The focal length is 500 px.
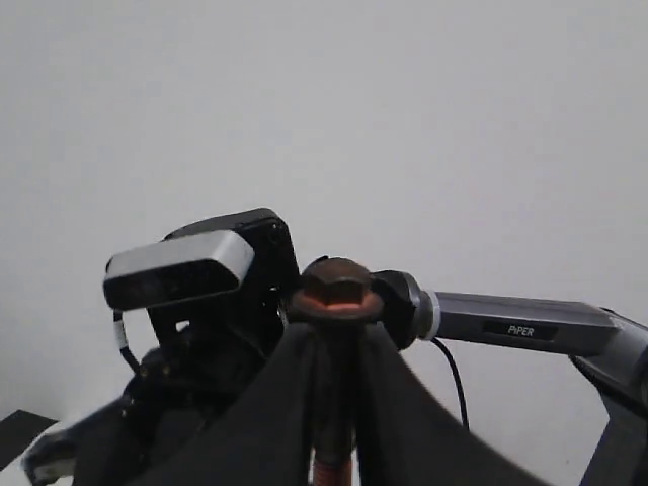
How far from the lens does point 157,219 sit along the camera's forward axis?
0.712 meters

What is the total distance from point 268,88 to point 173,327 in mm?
473

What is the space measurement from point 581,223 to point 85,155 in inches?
26.86

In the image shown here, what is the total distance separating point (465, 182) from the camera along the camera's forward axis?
0.671 meters

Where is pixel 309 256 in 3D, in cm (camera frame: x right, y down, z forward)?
(-2.2, 5.0, 70.6)

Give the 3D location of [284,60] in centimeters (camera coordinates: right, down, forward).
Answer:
(-5.4, -21.2, 65.9)

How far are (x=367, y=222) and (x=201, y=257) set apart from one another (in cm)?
48.1

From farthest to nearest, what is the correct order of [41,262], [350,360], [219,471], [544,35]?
[41,262], [544,35], [350,360], [219,471]

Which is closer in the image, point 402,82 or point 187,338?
point 187,338

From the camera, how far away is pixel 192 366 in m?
0.243

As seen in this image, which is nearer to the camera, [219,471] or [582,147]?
[219,471]

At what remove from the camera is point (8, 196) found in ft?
2.360

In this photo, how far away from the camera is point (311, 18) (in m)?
0.647

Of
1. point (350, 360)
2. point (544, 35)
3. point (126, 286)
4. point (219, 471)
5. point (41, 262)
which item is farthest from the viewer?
point (41, 262)

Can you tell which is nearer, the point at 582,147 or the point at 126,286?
the point at 126,286

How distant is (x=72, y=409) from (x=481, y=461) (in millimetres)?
872

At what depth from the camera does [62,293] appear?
0.750 m

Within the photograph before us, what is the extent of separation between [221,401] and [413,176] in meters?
0.495

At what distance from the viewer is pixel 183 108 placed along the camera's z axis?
2.234 ft

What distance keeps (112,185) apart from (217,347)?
0.526 m

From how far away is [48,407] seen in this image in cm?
78.8

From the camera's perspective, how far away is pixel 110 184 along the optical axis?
0.708 meters

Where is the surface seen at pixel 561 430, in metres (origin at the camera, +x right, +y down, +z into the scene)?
(0.328, 0.291, 0.701)
